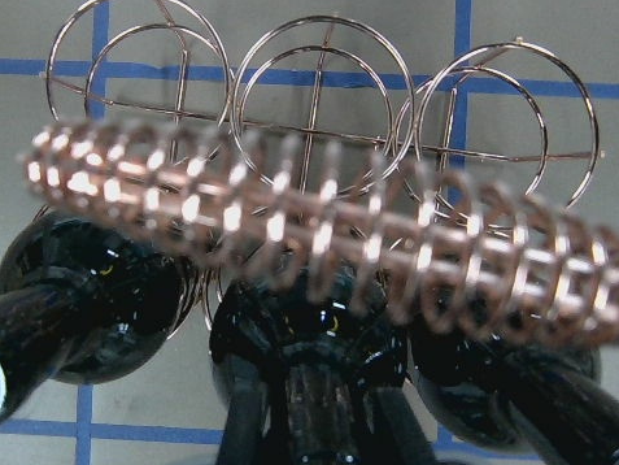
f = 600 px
Q: At what distance from the camera does point 206,418 appear? Don't use digits.
A: Forty centimetres
Q: In terms of depth, which comes first from the camera: point 615,350 or point 524,316?
A: Point 524,316
Q: What's the distance from my viewpoint to point 306,338? Don't use digits.
A: Eighteen centimetres
Q: What distance separates point 7,161 from the camera? Don't use digits.
A: Thirty-eight centimetres
Q: Give the depth of point 496,276 relative to the camera. Don't use digits.
A: Eight centimetres
Q: What's the z-distance of point 447,239 from the camera? Don't use digits.
A: Eight centimetres
Q: In three-dimensional space, how far apart are point 306,338 and point 524,316? Don't use digits.
A: Eleven centimetres
